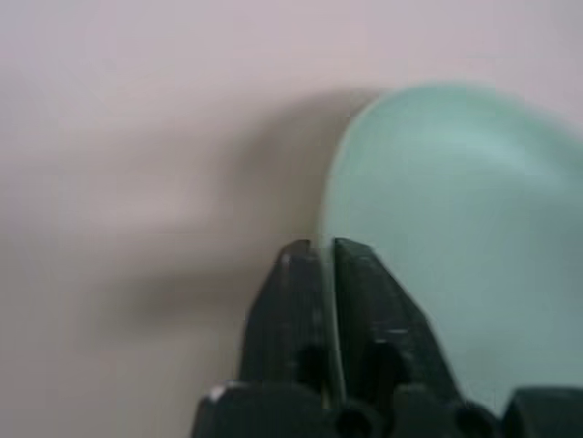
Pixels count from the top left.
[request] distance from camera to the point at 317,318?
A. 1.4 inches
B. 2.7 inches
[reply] B.
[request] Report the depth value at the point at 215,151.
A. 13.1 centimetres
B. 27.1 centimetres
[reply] A.
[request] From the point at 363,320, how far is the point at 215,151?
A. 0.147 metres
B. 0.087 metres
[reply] B.
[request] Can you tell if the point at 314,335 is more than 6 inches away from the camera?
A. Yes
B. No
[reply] B.
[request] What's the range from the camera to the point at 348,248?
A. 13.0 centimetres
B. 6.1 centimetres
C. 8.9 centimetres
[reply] C.
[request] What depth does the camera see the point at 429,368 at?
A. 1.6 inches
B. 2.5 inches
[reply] B.
